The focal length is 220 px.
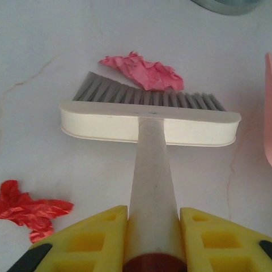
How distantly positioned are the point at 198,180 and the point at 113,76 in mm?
154

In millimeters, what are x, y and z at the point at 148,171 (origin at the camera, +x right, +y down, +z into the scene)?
(6, 18, 109)

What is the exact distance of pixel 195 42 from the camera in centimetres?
29.6

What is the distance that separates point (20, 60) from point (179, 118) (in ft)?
0.57

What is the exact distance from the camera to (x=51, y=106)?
0.23 m

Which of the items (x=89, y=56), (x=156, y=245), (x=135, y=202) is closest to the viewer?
(x=156, y=245)

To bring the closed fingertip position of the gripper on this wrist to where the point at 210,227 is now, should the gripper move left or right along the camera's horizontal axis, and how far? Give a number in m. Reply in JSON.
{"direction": "right", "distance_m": 0.017}

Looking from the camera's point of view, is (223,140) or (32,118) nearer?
(223,140)

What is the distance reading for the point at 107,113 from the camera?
17.4 cm

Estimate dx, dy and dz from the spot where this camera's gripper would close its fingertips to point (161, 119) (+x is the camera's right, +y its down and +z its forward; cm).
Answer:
(1.2, -4.7, 7.8)

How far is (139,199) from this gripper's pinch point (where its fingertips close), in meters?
0.01

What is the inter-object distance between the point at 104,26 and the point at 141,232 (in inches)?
9.90

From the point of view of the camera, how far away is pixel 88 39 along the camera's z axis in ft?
0.84

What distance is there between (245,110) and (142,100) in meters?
0.16

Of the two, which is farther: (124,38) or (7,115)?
(124,38)

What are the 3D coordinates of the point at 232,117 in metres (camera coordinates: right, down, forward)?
(0.082, -0.016, 0.183)

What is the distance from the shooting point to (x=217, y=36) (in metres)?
0.31

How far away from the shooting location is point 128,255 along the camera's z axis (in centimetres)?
7.2

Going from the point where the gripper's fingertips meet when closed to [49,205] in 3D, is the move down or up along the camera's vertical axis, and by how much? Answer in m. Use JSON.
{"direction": "down", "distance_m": 0.023}

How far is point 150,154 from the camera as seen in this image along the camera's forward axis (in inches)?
4.86

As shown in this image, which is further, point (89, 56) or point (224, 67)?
point (224, 67)

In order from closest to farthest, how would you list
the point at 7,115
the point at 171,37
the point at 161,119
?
1. the point at 161,119
2. the point at 7,115
3. the point at 171,37

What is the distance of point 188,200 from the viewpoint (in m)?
0.25

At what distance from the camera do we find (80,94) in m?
0.21

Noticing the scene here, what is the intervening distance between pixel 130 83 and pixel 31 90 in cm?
10.4

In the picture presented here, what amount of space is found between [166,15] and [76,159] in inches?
8.63

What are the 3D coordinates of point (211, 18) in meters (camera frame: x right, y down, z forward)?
(0.108, -0.170, 0.312)
